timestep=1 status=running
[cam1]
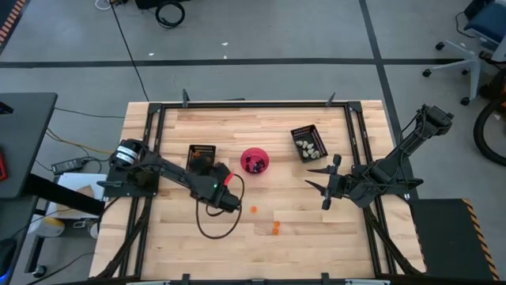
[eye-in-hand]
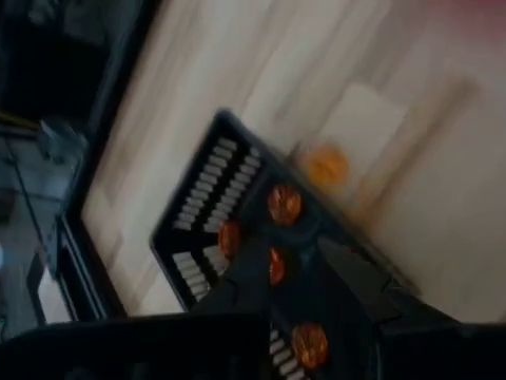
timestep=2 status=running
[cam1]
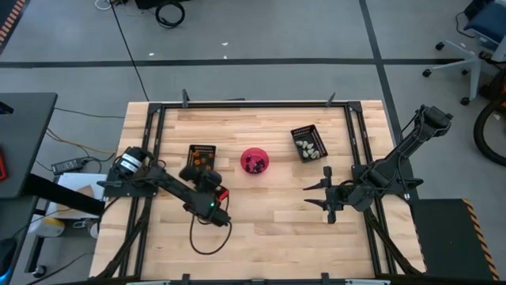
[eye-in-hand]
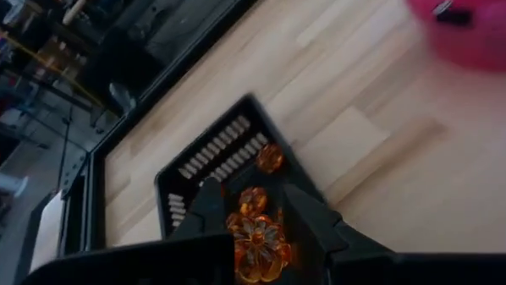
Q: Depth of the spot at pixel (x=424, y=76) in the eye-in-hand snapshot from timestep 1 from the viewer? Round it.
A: approx. 18 cm
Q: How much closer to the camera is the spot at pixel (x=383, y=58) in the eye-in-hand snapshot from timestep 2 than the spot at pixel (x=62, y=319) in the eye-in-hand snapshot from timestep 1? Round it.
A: 22 cm
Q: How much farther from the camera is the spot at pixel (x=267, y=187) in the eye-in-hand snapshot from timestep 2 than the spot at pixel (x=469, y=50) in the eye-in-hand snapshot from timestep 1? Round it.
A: 6 cm
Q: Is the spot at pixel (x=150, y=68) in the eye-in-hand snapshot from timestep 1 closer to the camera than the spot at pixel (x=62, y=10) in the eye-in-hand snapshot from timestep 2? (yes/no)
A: yes
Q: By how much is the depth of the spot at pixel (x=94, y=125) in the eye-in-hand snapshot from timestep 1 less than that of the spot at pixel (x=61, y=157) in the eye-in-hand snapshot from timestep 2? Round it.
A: 253 cm
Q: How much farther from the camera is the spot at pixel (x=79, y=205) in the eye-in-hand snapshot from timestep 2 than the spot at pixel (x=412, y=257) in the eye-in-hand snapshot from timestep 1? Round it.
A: 23 cm
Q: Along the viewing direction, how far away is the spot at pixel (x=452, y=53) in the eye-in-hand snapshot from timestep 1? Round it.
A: approx. 17 cm
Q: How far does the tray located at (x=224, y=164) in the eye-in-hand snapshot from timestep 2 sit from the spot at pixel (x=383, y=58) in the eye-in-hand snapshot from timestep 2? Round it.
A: approx. 16 cm
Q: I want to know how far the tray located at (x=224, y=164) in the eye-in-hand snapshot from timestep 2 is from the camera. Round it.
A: approx. 24 cm
